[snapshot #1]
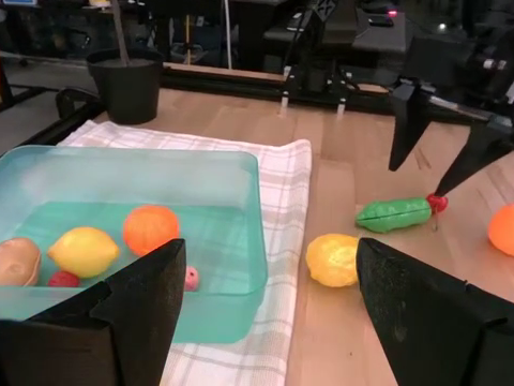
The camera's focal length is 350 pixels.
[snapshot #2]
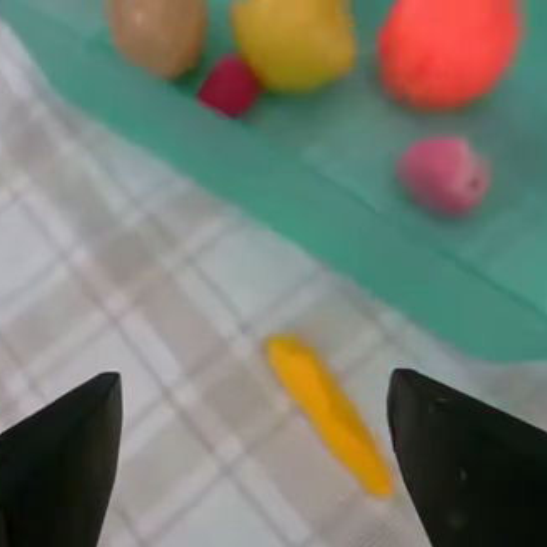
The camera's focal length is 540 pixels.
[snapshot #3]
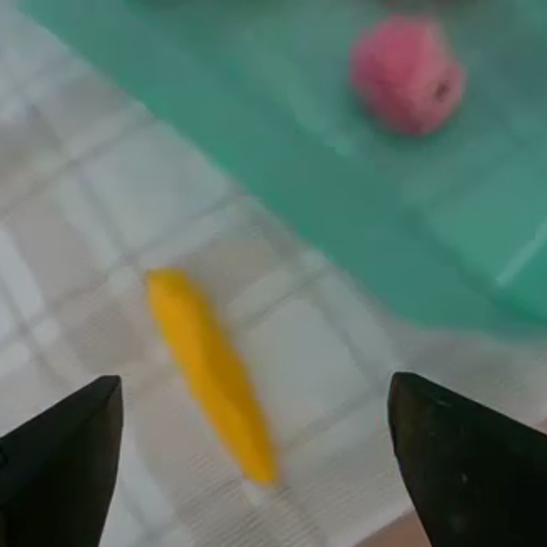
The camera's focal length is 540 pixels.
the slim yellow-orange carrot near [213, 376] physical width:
1.7 centimeters
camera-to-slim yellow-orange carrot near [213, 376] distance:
14.8 centimeters
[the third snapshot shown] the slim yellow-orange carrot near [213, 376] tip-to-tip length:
6.8 centimeters
